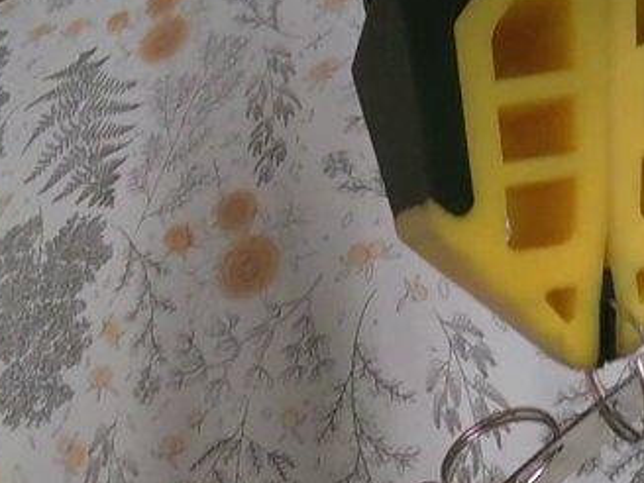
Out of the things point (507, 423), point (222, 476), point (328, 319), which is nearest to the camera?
point (507, 423)

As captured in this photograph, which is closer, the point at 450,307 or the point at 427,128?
the point at 427,128

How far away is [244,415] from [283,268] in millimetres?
85

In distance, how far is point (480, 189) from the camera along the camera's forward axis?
0.104 metres

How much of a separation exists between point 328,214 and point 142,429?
0.154 metres

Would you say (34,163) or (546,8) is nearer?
(546,8)

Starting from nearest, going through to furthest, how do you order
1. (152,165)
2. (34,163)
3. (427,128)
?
(427,128) → (152,165) → (34,163)

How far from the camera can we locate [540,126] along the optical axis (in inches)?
4.27

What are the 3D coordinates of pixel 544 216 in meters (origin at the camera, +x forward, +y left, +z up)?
(0.113, -0.033, 0.003)

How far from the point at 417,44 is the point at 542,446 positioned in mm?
243

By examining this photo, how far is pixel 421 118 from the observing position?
10.0 cm

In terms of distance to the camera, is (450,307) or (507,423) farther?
(450,307)

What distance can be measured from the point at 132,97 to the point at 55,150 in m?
0.066

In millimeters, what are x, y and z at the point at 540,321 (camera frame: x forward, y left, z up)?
(111, -32, -12)

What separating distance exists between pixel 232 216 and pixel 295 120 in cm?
7.1

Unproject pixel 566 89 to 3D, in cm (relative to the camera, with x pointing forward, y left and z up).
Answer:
(10.2, -3.2, 1.9)

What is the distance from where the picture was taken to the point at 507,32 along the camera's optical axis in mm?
107

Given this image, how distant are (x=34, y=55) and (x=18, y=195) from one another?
13.7cm

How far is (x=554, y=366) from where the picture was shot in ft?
1.104

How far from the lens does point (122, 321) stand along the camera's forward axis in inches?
17.57

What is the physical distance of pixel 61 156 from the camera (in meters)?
0.544

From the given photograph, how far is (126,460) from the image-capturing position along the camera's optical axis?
0.396 m

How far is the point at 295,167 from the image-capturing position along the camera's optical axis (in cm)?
45.5
